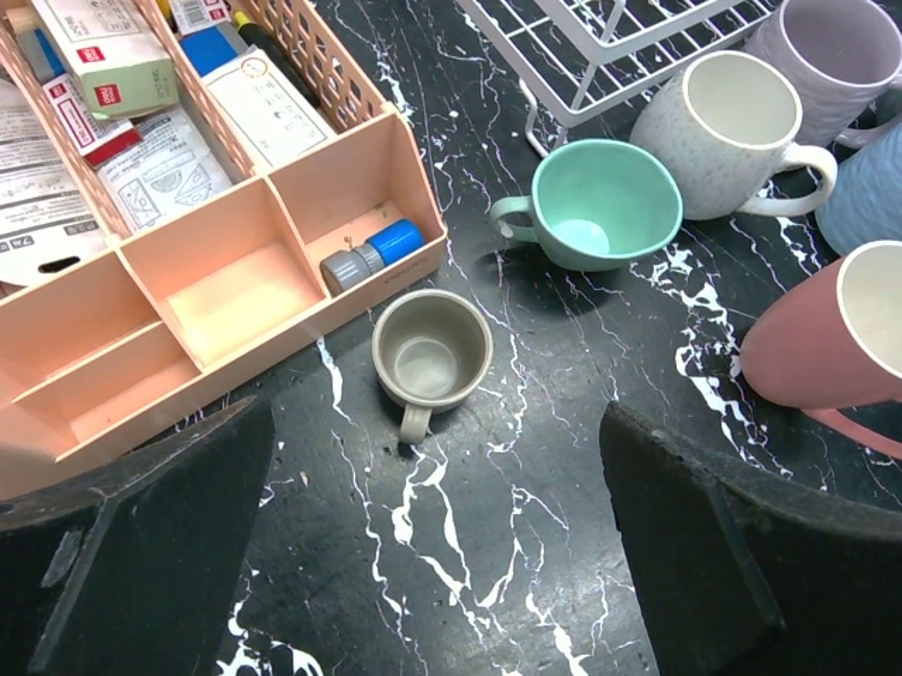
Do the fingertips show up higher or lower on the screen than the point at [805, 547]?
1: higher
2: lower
1: higher
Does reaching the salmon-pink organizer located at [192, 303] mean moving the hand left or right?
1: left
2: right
1: left
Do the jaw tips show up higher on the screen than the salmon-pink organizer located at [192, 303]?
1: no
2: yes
1: no
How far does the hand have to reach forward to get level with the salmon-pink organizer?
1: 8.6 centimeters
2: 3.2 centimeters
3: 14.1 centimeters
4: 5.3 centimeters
3: 14.1 centimeters
